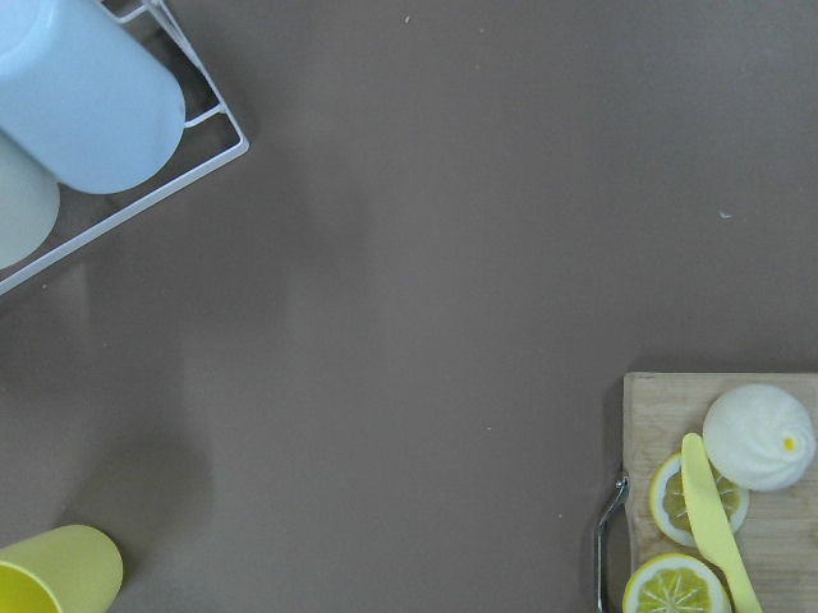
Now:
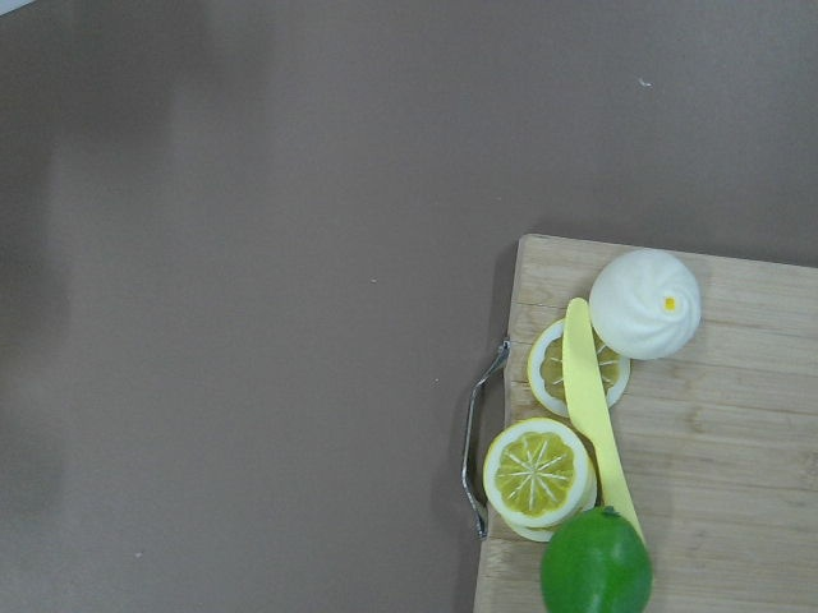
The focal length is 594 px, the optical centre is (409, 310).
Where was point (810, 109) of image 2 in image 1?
out of view
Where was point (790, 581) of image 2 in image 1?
out of view
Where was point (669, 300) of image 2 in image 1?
[787, 441]
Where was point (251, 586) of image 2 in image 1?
out of view
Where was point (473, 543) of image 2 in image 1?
out of view
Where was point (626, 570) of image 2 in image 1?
out of view
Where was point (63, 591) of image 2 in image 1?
out of view
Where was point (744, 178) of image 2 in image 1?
out of view
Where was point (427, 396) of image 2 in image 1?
[553, 534]
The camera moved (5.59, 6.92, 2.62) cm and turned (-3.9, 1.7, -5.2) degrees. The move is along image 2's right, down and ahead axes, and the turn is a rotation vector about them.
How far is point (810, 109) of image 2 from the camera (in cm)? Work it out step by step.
Match in image 1: out of view, so can't triangulate
Depth by eye ≈ 36.6 cm
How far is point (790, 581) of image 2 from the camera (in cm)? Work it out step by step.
Match in image 1: out of view, so can't triangulate
Depth by eye ≈ 35.2 cm
